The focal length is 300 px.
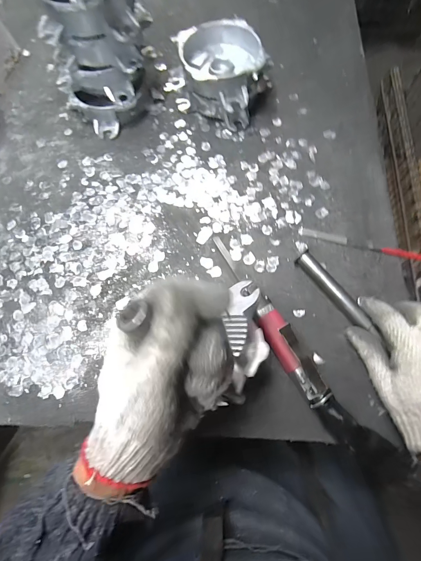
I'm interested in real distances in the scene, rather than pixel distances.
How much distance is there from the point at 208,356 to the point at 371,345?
0.809 ft

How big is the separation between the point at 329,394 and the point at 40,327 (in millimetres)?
380

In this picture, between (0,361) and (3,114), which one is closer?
(0,361)

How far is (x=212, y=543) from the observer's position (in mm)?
321

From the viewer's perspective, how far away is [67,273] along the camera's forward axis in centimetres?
44.7

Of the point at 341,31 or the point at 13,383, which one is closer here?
the point at 13,383

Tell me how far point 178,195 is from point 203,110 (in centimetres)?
17.9

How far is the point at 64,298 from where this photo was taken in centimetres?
43.5

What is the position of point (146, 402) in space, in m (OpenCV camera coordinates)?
(-0.039, 0.075, 0.191)

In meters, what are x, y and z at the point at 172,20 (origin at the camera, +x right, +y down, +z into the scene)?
(-0.083, -0.563, 0.651)

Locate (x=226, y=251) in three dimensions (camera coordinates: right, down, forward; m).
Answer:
(0.023, -0.041, 0.429)

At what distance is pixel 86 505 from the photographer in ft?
0.714

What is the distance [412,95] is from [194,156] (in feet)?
3.146

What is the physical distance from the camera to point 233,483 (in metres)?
0.428

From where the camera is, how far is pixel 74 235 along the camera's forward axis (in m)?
0.470

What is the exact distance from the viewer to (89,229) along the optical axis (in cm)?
47.0

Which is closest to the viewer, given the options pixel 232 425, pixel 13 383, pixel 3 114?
pixel 232 425

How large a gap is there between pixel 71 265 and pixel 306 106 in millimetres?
477

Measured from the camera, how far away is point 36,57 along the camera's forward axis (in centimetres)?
62.8

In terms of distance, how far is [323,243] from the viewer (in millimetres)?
436

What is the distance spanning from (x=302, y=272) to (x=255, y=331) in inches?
5.19

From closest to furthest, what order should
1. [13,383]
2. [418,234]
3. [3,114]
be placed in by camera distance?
[13,383] → [3,114] → [418,234]

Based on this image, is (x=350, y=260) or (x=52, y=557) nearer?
(x=52, y=557)
